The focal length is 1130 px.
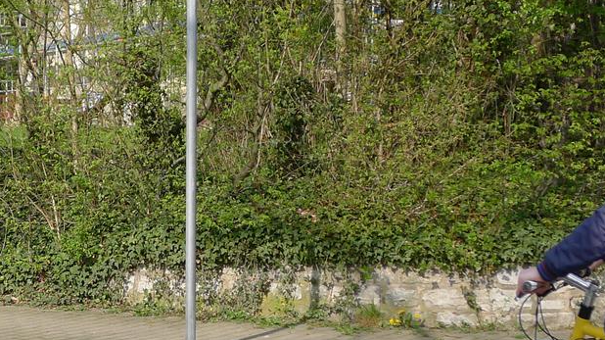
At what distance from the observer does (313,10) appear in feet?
34.7

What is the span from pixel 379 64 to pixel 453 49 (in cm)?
66

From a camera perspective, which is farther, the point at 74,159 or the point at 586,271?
the point at 74,159

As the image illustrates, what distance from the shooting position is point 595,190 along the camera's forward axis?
384 inches

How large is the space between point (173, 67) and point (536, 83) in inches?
128

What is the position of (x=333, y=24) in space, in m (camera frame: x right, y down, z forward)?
(0.28, -1.35, 10.50)

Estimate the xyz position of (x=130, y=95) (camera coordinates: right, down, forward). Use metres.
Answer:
(-1.61, -0.70, 10.48)

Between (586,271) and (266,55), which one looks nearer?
(586,271)

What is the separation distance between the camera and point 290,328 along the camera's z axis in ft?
30.2

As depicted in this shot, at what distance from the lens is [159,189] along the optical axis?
10316 millimetres

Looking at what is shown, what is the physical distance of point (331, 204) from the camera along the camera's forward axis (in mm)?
9490

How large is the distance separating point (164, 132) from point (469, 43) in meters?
2.87

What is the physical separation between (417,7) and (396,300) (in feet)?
8.73

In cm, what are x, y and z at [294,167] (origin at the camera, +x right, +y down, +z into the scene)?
(-8, -3, 1028)

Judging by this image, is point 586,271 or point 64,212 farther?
point 64,212

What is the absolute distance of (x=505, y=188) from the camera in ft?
30.8

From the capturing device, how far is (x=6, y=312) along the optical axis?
399 inches

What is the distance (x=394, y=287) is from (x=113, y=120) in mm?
3139

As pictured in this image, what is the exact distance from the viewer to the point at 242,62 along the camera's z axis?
406 inches

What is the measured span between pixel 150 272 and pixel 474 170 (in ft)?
9.93

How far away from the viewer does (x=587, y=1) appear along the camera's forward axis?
10.4 m
